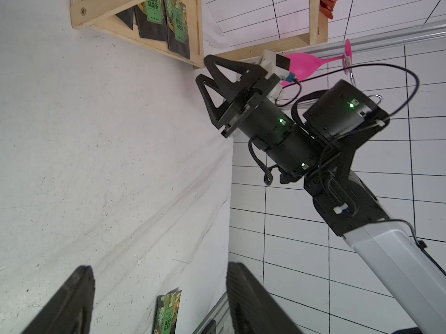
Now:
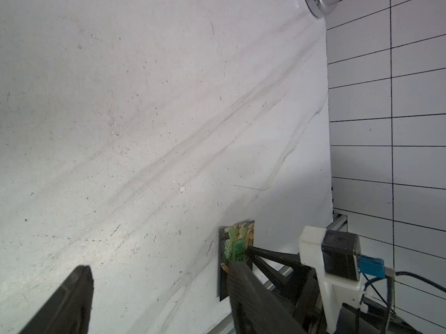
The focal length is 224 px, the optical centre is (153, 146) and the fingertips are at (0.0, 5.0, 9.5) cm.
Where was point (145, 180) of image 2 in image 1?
[117, 254]
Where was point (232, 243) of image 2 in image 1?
[164, 310]
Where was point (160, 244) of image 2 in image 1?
[116, 313]
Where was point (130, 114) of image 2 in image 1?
[117, 198]
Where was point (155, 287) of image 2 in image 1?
out of view
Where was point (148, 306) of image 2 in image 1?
out of view
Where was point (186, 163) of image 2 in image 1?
[145, 239]
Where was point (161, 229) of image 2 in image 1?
[120, 298]
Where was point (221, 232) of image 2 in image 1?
[158, 301]
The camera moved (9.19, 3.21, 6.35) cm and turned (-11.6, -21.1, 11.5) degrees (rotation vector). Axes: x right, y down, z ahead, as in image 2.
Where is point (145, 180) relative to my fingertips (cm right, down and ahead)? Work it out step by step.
Same point in image 1: (117, 254)
Lens distortion: small
With the camera's turn undone = (117, 254) rotated by (11.6, 21.1, -11.5) degrees = (217, 201)
Disparity in x = 217 − 145 = 72 px
Pixels from centre = 217 − 153 = 64 px
Depth = (focal length × move right − pixels from centre × move ahead) / disparity = (224 × 9.19 − 64 × 6.35) / 72 = (2058.56 − 406.4) / 72 = 1652.16 / 72 = 22.9 cm
Right of the camera ≈ -0.8 cm
Down from the camera ≈ 3.3 cm
Offset = (right, down, depth) − fingertips = (-0.8, 3.3, 22.9) − (0.0, 5.0, 9.5) = (-0.8, -1.7, 13.4) cm
Between the fingers? no
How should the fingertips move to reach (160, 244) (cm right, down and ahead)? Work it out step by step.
Same point in image 1: (116, 313)
Lens distortion: small
With the camera's turn undone = (116, 313) rotated by (11.6, 21.1, -11.5) degrees = (226, 250)
Disparity in x = 226 − 160 = 66 px
Pixels from centre = 226 − 153 = 73 px
Depth = (focal length × move right − pixels from centre × move ahead) / disparity = (224 × 9.19 − 73 × 6.35) / 66 = (2058.56 − 463.55) / 66 = 1595.01 / 66 = 24.2 cm
Right of the camera ≈ 0.7 cm
Down from the camera ≈ 10.0 cm
Offset = (right, down, depth) − fingertips = (0.7, 10.0, 24.2) − (0.0, 5.0, 9.5) = (0.7, 5.0, 14.7) cm
Between the fingers? no
